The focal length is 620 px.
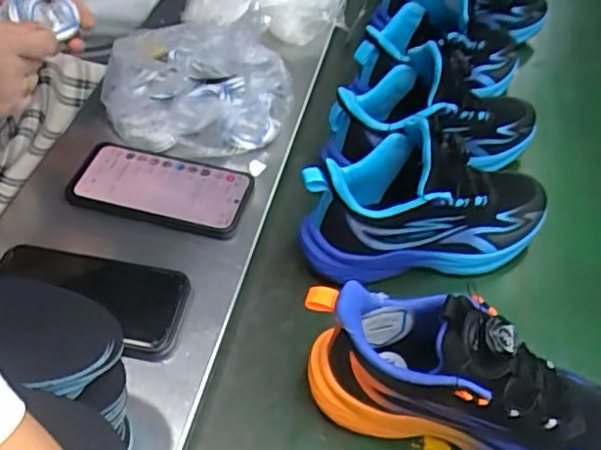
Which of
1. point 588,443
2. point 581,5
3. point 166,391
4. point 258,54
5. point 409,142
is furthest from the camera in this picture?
point 581,5

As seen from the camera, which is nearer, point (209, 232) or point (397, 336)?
point (397, 336)

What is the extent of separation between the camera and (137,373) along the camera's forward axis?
47.4 centimetres

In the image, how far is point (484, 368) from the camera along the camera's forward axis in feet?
1.314

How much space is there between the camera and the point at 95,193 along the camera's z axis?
0.591 m

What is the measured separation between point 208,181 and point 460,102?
10.04 inches

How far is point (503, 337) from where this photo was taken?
1.296 feet

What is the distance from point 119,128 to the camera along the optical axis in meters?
0.652

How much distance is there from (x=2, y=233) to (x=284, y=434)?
0.496m

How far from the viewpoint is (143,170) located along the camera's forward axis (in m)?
0.604

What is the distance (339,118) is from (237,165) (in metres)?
0.113

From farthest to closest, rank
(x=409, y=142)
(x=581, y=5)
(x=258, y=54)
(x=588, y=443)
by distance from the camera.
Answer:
1. (x=581, y=5)
2. (x=258, y=54)
3. (x=409, y=142)
4. (x=588, y=443)

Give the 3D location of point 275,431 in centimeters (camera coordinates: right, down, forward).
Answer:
(-2.0, 15.8, 47.4)

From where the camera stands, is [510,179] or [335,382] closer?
[335,382]

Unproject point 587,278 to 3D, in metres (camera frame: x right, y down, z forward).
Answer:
(0.266, 0.050, 0.589)

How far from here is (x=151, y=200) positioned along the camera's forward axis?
1.907 feet

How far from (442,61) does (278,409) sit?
0.348 m

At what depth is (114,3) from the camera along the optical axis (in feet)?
3.346

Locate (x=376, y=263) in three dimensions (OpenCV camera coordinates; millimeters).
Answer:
(66, 33, 547)

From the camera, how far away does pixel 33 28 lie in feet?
1.673

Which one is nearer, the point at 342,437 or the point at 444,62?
the point at 342,437

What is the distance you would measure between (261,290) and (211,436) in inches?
5.36

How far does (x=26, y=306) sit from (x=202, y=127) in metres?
0.307
